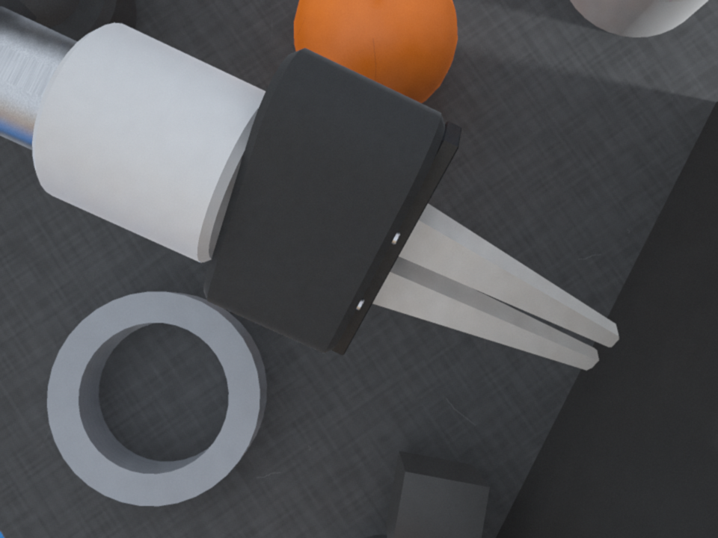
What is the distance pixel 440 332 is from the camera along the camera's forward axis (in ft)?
1.08

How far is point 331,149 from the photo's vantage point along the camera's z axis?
0.627 feet

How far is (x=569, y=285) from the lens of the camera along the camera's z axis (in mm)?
330

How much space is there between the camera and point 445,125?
0.683 ft

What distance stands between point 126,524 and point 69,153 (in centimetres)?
21.7

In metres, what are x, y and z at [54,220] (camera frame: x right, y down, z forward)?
(-0.169, -0.027, 0.331)

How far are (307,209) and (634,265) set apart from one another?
0.697 ft

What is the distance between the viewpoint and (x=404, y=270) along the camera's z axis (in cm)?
23.5

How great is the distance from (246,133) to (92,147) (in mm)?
50

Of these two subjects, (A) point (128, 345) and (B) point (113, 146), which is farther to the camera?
(A) point (128, 345)

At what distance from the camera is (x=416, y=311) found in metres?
0.24

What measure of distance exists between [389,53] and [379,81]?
13mm

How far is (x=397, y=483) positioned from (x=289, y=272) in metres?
0.14

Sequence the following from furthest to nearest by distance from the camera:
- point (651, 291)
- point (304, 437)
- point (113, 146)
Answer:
point (304, 437) → point (651, 291) → point (113, 146)

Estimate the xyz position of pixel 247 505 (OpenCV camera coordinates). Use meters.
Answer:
(-0.060, 0.128, 0.322)

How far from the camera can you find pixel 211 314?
0.30 meters

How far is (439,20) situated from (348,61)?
0.05 meters

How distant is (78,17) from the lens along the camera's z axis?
11.89 inches

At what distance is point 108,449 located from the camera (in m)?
0.31

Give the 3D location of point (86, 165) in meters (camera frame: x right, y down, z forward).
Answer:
(-0.091, -0.035, 0.199)

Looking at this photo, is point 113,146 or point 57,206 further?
point 57,206

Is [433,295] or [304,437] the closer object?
[433,295]

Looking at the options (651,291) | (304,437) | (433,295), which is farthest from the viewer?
(304,437)
